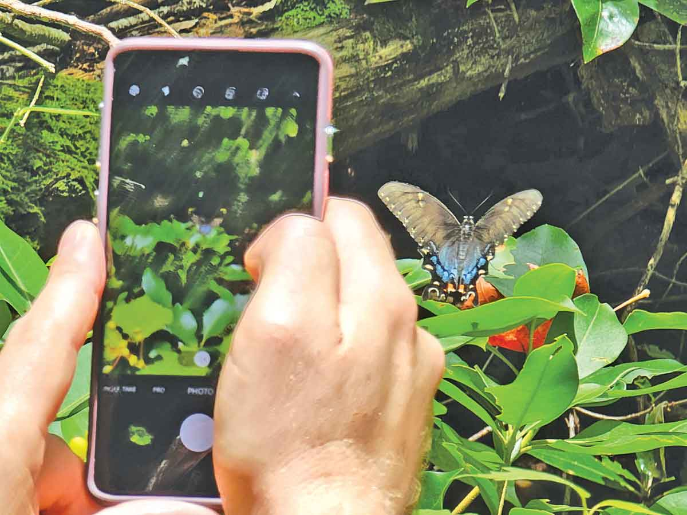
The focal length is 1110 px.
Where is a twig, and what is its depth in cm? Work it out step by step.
Location: (619, 187)
Opposite edges: (565, 228), (667, 151)
Apparent size = √((667 − 565)² + (228 − 151)²) = 128 px
Actual size ≈ 7.6 cm
Depth = focal length × actual size ÷ apparent size = 1110 × 7.6 ÷ 128 = 65.9 cm
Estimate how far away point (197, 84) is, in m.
0.413
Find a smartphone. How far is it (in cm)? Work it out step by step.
Location: (190, 237)
Opposite edges: (128, 498), (235, 41)
Apparent size = √((235 − 128)² + (498 − 41)²) = 469 px
Actual size ≈ 17.3 cm
Depth = focal length × actual size ÷ apparent size = 1110 × 17.3 ÷ 469 = 40.9 cm
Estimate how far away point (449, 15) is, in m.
0.644
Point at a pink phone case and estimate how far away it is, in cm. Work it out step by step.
Location: (104, 167)
Opposite edges: (90, 490), (255, 40)
Apparent size = √((255 − 90)² + (490 − 40)²) = 479 px
Actual size ≈ 17.6 cm
Depth = focal length × actual size ÷ apparent size = 1110 × 17.6 ÷ 479 = 40.8 cm
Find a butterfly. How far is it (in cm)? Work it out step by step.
Location: (455, 236)
Opposite edges: (406, 229), (506, 239)
Apparent size = √((506 − 406)² + (239 − 229)²) = 100 px
Actual size ≈ 5.8 cm
Depth = focal length × actual size ÷ apparent size = 1110 × 5.8 ÷ 100 = 64.4 cm
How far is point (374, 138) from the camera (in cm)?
65.0
